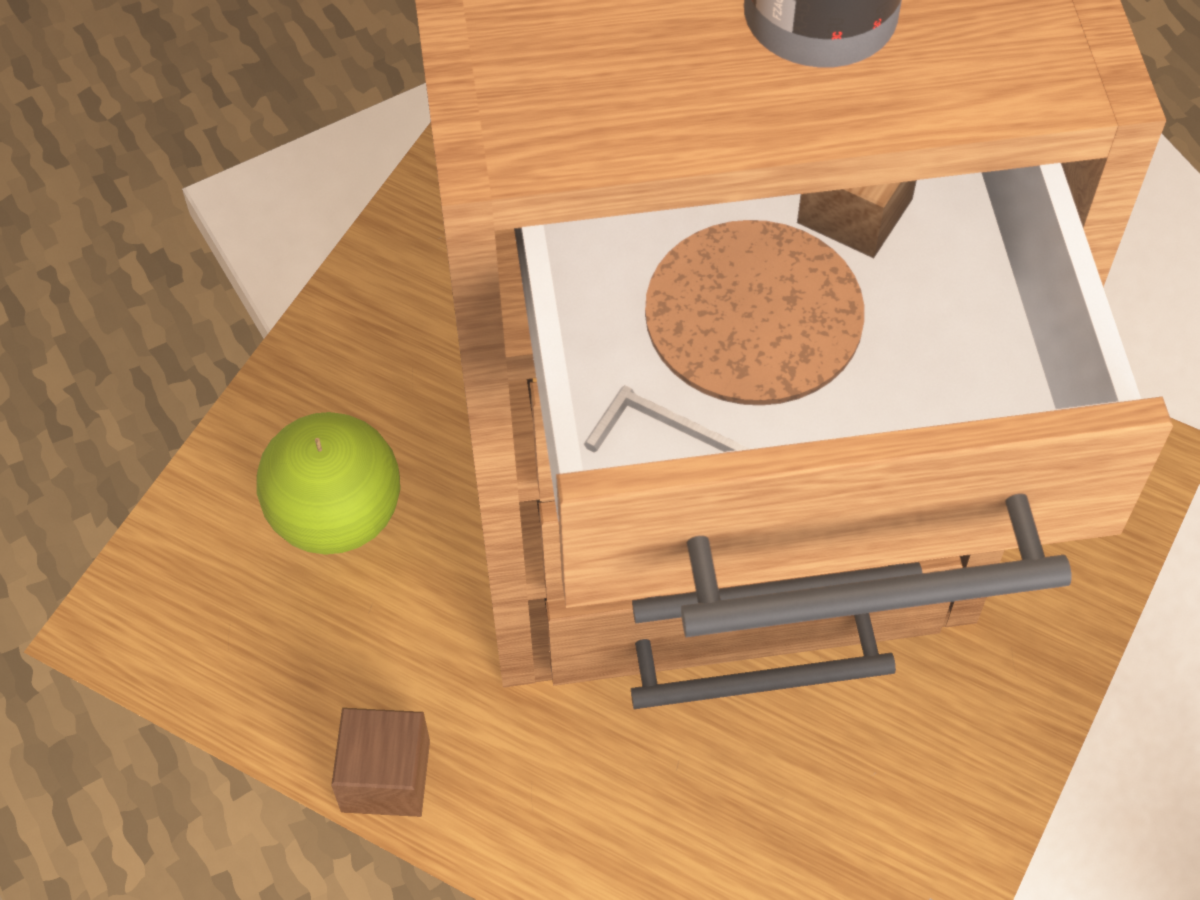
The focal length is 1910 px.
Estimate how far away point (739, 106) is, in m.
0.692
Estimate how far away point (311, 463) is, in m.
1.018
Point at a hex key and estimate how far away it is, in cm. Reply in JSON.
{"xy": [658, 414], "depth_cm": 73.3}
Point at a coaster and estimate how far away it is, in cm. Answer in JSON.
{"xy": [754, 312], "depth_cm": 75.8}
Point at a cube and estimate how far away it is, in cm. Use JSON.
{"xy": [381, 762], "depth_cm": 96.3}
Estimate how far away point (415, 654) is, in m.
1.040
